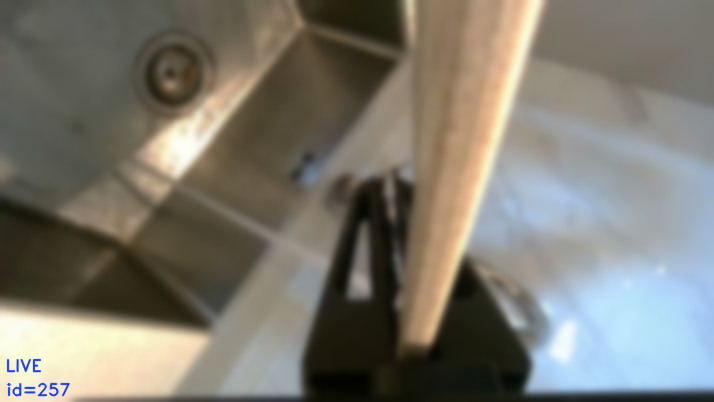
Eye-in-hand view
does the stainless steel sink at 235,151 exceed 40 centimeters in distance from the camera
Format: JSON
{"estimate": true}
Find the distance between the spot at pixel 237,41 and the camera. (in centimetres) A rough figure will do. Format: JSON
{"estimate_cm": 56}
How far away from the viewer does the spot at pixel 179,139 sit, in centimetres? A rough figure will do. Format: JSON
{"estimate_cm": 55}
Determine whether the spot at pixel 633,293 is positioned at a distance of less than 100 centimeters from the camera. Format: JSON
{"estimate": true}
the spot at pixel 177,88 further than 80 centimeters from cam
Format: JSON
{"estimate": false}
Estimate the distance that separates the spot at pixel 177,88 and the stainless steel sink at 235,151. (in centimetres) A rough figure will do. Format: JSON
{"estimate_cm": 12}
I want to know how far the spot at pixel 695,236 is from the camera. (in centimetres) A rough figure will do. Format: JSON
{"estimate_cm": 49}
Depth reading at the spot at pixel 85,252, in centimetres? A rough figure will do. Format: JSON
{"estimate_cm": 48}
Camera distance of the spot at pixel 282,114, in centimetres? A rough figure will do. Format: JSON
{"estimate_cm": 58}
